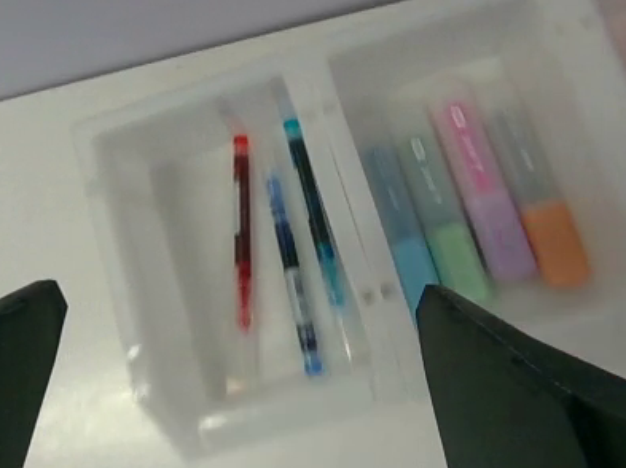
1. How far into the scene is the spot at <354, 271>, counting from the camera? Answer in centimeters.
28.9 centimeters
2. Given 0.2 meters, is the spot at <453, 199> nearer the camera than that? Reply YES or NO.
NO
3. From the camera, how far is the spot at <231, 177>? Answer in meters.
0.375 meters
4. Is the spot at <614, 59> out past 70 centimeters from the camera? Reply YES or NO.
NO
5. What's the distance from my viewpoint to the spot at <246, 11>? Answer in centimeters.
35.6 centimeters
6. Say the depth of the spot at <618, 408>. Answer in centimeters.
8.0 centimeters
